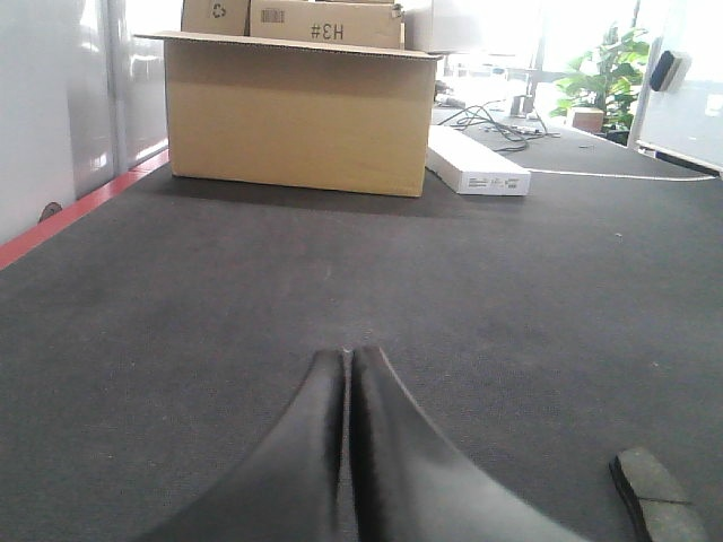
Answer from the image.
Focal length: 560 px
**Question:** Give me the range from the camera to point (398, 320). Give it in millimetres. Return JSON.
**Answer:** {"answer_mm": 547}

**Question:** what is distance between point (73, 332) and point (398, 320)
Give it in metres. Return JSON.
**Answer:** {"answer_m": 0.29}

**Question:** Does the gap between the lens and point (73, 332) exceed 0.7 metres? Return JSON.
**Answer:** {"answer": false}

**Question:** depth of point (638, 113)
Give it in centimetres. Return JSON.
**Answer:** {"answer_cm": 177}

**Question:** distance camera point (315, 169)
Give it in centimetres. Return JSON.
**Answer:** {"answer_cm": 99}

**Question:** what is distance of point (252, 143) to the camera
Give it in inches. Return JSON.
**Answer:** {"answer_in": 38}

